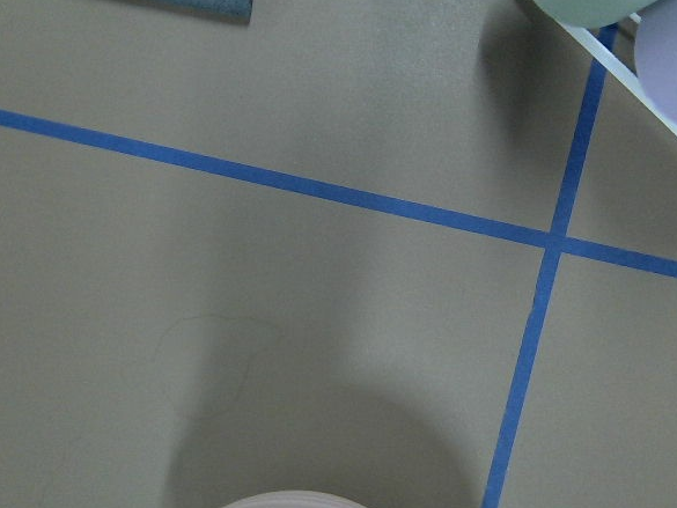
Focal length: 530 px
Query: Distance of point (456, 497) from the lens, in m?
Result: 0.334 m
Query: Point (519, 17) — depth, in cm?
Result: 32.1 cm
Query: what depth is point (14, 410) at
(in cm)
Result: 35.8 cm
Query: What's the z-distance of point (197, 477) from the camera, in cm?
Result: 34.9 cm
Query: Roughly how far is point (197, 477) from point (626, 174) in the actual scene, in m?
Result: 0.329 m
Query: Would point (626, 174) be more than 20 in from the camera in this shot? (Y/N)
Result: N
